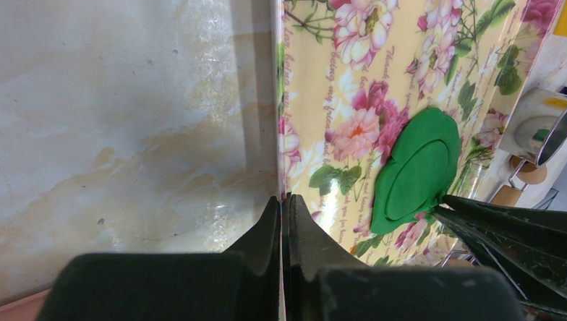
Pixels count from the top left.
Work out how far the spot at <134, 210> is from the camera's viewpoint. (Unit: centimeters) 11.6 cm
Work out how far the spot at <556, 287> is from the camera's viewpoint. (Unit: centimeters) 16.3 cm
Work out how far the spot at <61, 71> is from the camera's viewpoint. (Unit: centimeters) 8.4 cm
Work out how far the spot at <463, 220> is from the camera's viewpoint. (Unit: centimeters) 21.9 cm
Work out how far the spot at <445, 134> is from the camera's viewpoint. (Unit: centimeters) 20.8 cm
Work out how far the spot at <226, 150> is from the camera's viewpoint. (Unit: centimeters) 12.6 cm
